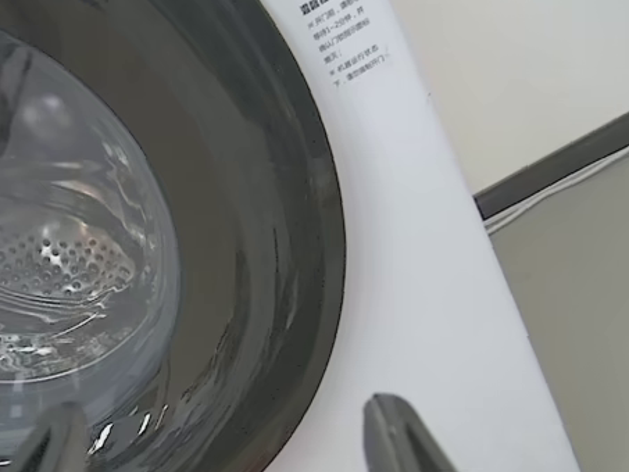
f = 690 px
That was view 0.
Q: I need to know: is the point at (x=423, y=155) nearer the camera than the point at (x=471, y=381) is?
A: Yes.
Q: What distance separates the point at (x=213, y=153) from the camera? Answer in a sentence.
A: It's about 35.8 centimetres away.
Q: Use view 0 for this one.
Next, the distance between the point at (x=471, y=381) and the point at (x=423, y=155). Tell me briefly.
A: Looks like 16.4 centimetres.
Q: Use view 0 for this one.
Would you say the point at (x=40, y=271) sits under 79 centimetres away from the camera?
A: Yes.
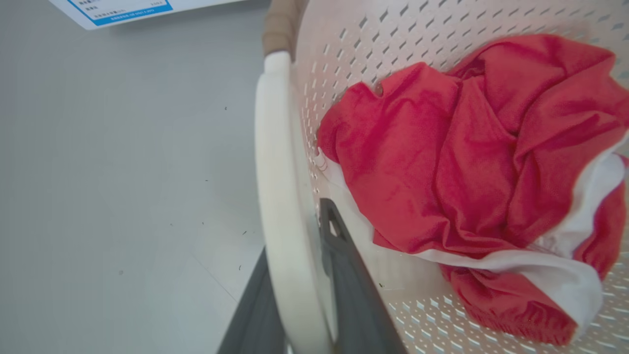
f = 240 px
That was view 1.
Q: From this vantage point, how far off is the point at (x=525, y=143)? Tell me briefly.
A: 14.8 centimetres from the camera.
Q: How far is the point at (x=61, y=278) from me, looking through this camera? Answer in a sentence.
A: That's 21.3 centimetres.
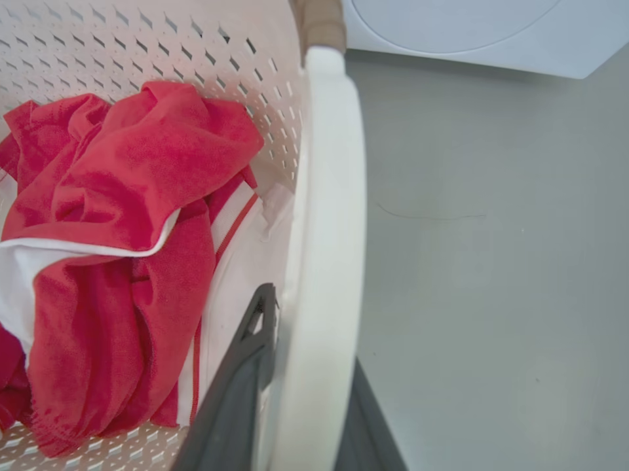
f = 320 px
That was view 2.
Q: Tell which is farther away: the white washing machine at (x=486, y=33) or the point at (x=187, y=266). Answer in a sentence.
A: The white washing machine at (x=486, y=33) sits farther back.
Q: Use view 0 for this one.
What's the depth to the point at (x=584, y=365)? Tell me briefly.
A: About 69.6 centimetres.
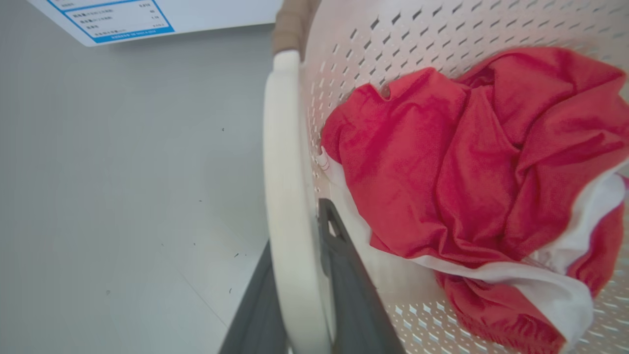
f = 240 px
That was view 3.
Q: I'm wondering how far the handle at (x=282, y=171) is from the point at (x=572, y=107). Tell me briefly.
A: Around 19.0 centimetres, point to point.
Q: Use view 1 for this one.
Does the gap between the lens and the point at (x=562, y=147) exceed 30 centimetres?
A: No.
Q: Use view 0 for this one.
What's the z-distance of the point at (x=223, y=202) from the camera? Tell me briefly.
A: About 37.1 centimetres from the camera.
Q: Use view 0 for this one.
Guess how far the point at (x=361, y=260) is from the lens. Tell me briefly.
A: About 41.1 centimetres.
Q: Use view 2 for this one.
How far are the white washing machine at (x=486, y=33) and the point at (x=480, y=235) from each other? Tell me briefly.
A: Approximately 11.7 centimetres.
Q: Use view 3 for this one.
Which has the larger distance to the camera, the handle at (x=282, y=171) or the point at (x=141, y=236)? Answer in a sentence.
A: I'd go with the point at (x=141, y=236).
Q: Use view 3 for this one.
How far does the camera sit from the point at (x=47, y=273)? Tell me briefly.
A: Depth: 21.2 centimetres.
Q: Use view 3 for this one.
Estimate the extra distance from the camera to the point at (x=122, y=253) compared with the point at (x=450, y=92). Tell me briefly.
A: Around 3.6 centimetres deeper.
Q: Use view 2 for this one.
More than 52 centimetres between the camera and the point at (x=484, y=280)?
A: No.
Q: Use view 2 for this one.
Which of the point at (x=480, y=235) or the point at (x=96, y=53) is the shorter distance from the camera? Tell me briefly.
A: Going with the point at (x=96, y=53).
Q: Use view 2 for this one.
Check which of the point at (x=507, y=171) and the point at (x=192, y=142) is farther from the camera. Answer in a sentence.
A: The point at (x=507, y=171) is more distant.
